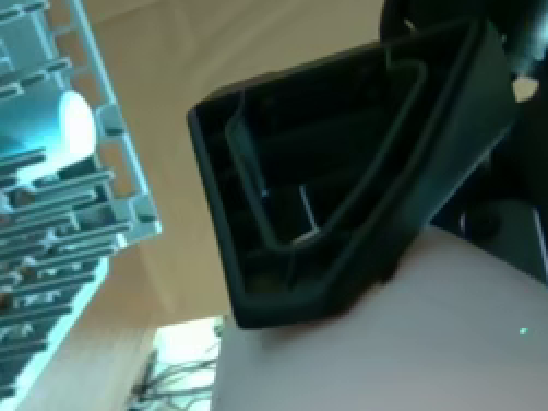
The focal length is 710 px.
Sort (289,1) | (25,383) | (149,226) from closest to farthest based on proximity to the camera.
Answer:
(25,383)
(149,226)
(289,1)

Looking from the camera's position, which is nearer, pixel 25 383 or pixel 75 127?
pixel 25 383

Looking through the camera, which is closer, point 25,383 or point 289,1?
point 25,383

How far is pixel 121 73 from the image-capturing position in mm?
843

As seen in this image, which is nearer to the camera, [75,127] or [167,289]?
[75,127]

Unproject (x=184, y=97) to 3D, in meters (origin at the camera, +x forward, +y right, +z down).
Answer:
(0.844, -0.107, -0.126)

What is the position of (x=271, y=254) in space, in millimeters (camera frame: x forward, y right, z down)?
(128, -1, 9)

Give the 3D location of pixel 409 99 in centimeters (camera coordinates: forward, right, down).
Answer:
(13.9, 2.5, -2.0)

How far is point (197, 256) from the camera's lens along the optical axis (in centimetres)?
91.7

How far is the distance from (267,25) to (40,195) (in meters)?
0.323

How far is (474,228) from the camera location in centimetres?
19.0

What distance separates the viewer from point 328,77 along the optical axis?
144mm

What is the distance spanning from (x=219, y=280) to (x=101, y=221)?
0.889 ft

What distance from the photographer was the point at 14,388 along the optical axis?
0.429 meters

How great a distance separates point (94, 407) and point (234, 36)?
432 millimetres

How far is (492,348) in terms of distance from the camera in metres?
0.092

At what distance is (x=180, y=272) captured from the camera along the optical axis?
928 mm

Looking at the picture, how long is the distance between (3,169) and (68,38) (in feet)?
0.577

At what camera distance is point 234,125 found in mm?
139

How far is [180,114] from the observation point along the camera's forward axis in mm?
853

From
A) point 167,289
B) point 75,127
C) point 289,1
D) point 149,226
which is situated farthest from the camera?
point 167,289

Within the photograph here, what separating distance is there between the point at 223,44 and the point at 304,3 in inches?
3.93

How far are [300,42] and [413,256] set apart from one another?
2.291ft
